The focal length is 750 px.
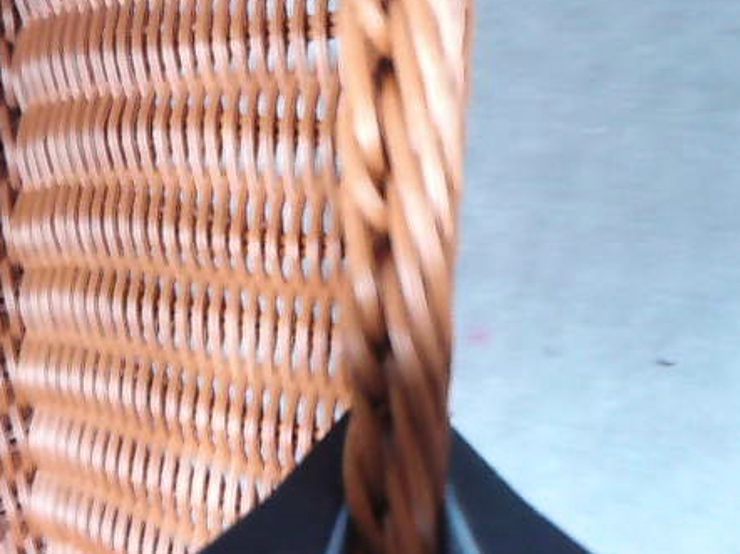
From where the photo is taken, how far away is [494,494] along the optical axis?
0.320 ft

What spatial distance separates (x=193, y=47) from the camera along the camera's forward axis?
8.01 inches

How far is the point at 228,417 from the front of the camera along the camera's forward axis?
0.199 metres

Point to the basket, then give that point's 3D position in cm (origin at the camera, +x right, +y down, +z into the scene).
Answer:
(190,216), at (-4.8, -1.6, 20.5)

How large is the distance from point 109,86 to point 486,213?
21.5 cm

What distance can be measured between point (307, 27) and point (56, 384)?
0.445ft

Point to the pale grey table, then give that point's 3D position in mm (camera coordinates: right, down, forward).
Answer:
(690, 216), at (156, -29, 363)

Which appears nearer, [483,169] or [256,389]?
[256,389]

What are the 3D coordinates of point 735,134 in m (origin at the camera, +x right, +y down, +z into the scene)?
(0.177, -0.069, 0.361)

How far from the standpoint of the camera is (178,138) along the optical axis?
0.679 feet

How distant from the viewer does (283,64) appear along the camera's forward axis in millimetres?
187

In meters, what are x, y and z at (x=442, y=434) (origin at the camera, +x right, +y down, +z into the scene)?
(0.009, 0.020, 0.093)

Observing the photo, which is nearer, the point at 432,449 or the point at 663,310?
the point at 432,449

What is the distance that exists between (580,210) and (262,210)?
228mm

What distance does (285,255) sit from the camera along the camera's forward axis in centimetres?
18.9

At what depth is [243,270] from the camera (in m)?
0.196

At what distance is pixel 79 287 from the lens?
0.758 feet

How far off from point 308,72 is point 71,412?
0.129m

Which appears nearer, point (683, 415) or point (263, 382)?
point (263, 382)
